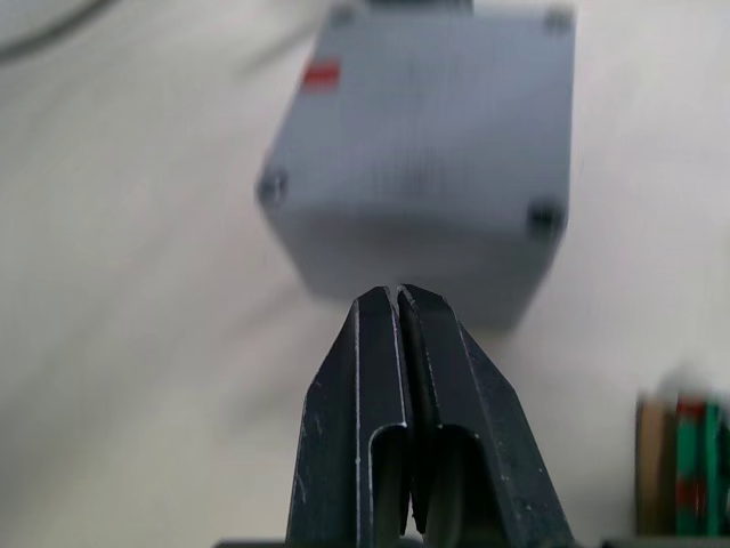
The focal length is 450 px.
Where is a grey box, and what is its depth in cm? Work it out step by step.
Position in the image: (416, 168)
Opposite edges: (267, 159), (568, 170)
Span in the image = sqrt((568 - 267)^2 + (170 - 159)^2) = 301 px
True span: about 7.1 cm
Distance from the camera = focal length * true span / span in the image = 450 * 7.1 / 301 = 10.6 cm
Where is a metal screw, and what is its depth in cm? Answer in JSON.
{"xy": [275, 182], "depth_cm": 10.8}
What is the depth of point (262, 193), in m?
0.108
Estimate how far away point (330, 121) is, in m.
0.115
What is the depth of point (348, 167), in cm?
10.6
